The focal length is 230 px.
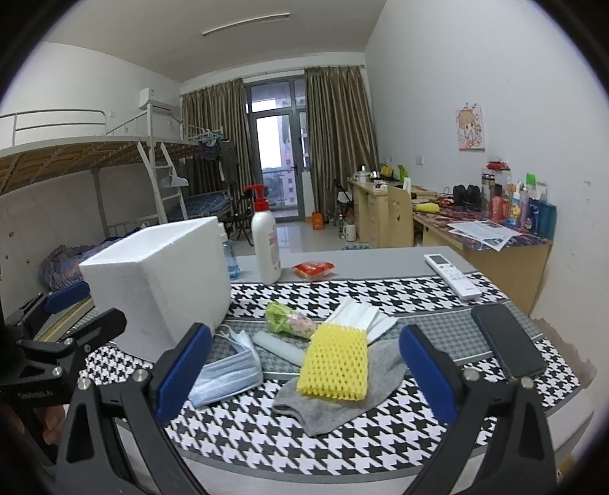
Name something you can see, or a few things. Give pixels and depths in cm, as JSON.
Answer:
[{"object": "counter", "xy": [365, 263], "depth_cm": 53.2}, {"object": "limp grey sock", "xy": [343, 404], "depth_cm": 19.8}, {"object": "houndstooth cloth", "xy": [380, 430], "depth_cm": 17.2}, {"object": "pale translucent flat strip", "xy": [280, 346], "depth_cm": 29.1}]

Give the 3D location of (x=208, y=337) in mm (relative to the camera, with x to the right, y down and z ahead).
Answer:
(-47, 38, 103)

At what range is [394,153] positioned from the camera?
8.636ft

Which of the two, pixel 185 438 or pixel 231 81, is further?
pixel 231 81

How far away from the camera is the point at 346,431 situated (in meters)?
0.178

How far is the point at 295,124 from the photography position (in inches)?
139.22

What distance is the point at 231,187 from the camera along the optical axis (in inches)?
146.94

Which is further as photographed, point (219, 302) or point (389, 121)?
point (389, 121)

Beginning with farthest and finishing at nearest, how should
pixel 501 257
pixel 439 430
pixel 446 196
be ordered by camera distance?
1. pixel 446 196
2. pixel 501 257
3. pixel 439 430

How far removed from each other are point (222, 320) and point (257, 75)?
4.358 metres

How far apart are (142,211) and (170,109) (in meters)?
1.893

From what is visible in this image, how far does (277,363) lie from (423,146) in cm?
226.0

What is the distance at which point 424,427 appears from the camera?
0.530 ft

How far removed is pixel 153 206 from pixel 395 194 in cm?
328.1

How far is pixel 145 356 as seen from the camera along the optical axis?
0.263 meters

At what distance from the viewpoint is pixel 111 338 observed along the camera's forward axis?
108mm

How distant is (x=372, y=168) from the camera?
351.8cm

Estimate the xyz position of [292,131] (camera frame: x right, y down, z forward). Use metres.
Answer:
(-0.207, -2.196, 3.588)
